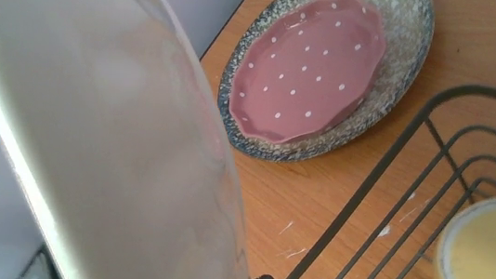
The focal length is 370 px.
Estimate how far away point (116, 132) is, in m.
0.064
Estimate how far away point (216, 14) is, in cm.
68.0
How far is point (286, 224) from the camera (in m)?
0.379
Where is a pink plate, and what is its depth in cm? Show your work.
Location: (305, 74)
Opposite edges: (230, 111), (383, 32)
Span in pixels = sqrt((383 - 230)^2 + (111 - 32)^2) = 172 px
Real span ≈ 19.3 cm
Depth = focal length * real span / span in pixels = 370 * 19.3 / 172 = 41.5 cm
